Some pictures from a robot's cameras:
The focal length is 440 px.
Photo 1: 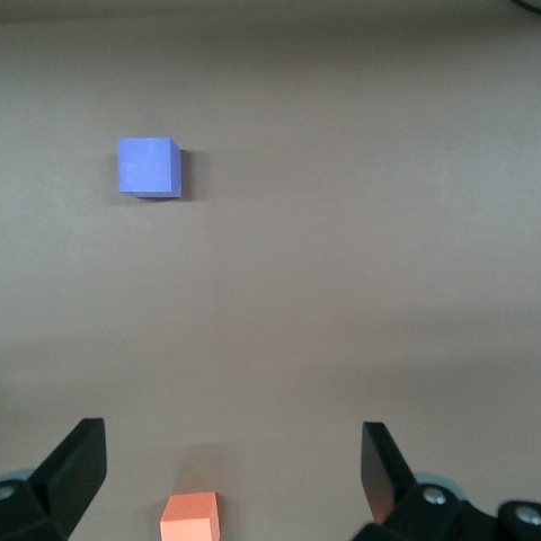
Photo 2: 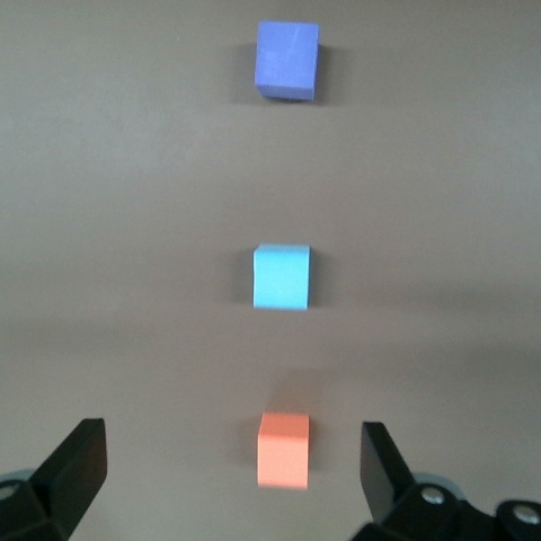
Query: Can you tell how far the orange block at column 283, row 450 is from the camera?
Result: 51.4 cm.
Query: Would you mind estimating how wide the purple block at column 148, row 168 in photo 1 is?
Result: 7.4 cm.
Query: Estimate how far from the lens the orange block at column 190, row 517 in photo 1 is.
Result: 52.3 cm.
